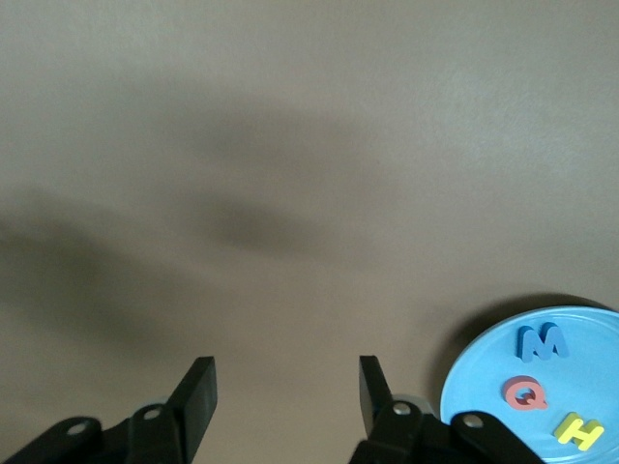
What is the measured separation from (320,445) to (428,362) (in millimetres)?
150

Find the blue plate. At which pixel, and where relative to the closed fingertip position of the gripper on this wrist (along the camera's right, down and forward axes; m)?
[478, 377], offset (0.162, 0.071, 0.174)

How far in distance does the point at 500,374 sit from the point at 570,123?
21.9 cm

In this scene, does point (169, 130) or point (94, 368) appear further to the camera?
point (94, 368)

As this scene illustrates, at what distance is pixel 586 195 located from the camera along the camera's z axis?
0.288 m

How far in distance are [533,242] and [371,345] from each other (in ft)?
0.542

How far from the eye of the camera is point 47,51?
309 millimetres

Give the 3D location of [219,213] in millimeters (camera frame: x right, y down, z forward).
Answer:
(-82, -18, 331)

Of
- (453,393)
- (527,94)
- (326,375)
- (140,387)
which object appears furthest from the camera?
(140,387)

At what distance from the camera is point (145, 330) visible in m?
0.378

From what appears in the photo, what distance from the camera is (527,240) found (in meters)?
0.304

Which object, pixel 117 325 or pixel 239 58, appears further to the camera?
pixel 117 325

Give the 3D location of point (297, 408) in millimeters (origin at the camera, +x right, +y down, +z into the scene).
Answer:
(-15, 180, 382)

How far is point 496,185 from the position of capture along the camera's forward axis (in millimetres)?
294

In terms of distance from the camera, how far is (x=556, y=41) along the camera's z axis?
26.1 cm

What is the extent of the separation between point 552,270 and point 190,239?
0.314 m

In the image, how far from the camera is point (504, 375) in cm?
33.5

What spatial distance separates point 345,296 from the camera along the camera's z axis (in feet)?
1.111
